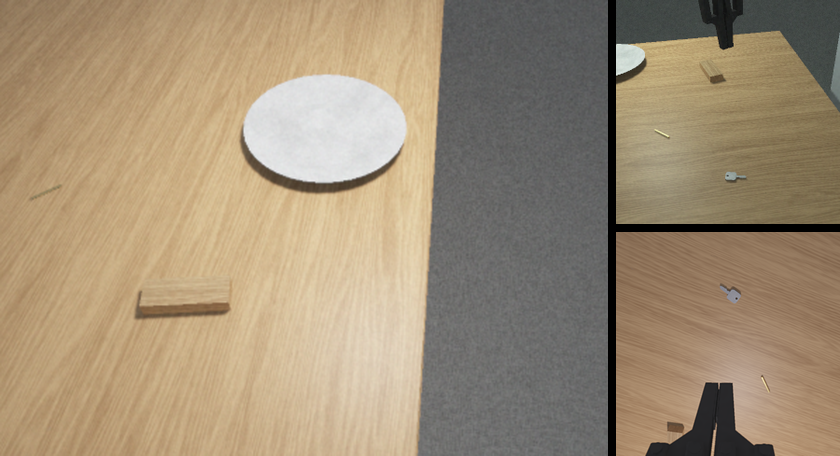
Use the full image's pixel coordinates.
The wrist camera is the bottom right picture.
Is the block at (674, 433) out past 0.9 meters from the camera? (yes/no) No.
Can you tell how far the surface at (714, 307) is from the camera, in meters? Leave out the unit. 0.38
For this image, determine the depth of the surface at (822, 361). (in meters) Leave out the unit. 0.41
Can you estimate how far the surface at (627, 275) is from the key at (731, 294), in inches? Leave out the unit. 7
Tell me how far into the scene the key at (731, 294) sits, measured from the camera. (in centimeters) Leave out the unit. 36
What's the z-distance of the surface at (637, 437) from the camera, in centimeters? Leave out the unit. 57
